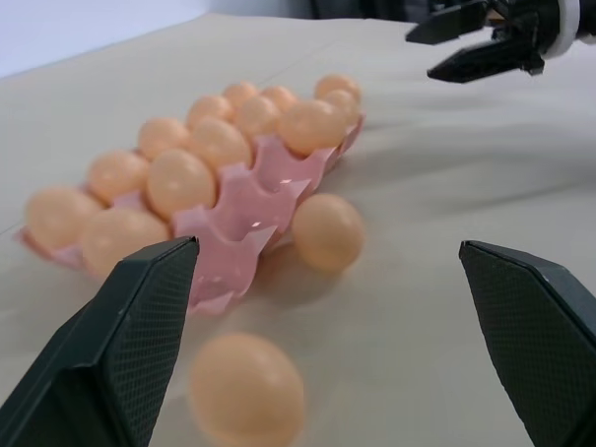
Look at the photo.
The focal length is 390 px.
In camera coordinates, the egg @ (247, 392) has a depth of 5 inches.
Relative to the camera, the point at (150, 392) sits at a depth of 3 inches.
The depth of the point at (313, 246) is 9 inches.
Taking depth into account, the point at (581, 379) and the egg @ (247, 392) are 4 inches apart.
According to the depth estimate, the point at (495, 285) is 3 inches from the camera.
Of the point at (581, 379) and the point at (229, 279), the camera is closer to the point at (581, 379).
